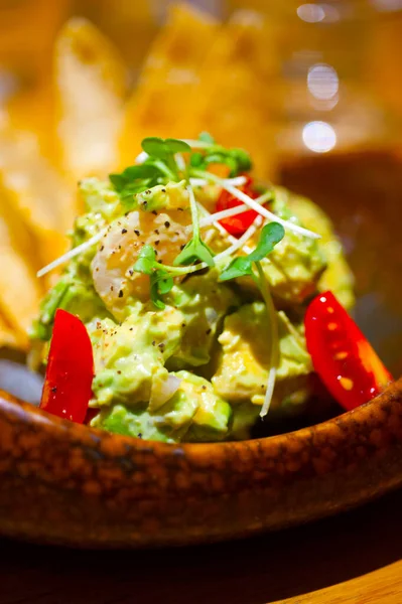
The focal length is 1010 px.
camera range to the shrimp at pixel x=128, y=252	27 centimetres
camera range to the mashed avocado at pixel x=191, y=298	27 centimetres
camera range to the microgreen sprout at pixel x=262, y=283	27 centimetres
camera range to the spot at x=357, y=478	25 centimetres
camera range to the spot at x=143, y=206	27 centimetres
camera range to the spot at x=321, y=326	28 centimetres
